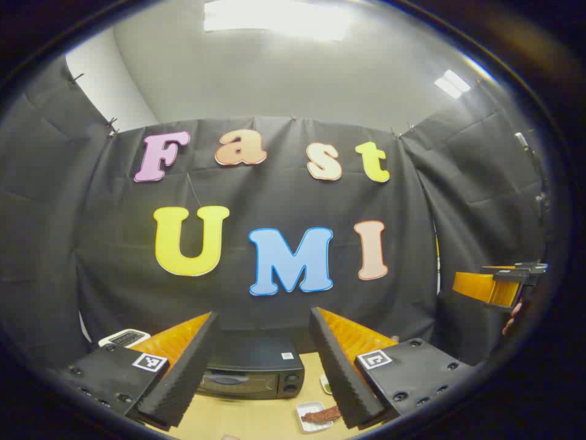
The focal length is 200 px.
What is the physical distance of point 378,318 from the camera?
2.619 ft

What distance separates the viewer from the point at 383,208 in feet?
3.182

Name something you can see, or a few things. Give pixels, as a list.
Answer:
- tabletop [248,418]

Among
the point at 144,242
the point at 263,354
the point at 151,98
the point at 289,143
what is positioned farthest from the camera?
the point at 151,98

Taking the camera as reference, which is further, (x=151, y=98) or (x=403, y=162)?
(x=151, y=98)

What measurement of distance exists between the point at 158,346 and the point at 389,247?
1026 millimetres

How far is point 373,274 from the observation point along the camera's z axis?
854mm

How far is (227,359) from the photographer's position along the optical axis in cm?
39.7

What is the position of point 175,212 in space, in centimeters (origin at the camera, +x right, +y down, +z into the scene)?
(-50.3, -4.0, 73.1)

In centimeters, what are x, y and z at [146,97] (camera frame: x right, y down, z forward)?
(-175.3, -184.3, 147.1)

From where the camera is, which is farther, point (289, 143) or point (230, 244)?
point (289, 143)

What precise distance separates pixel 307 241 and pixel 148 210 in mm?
739

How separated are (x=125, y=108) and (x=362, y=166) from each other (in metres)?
2.373

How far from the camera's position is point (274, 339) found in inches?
22.53

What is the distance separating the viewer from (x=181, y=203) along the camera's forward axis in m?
0.758

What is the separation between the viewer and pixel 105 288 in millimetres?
525

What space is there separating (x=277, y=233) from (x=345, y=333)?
71.6cm

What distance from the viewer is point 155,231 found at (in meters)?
0.689
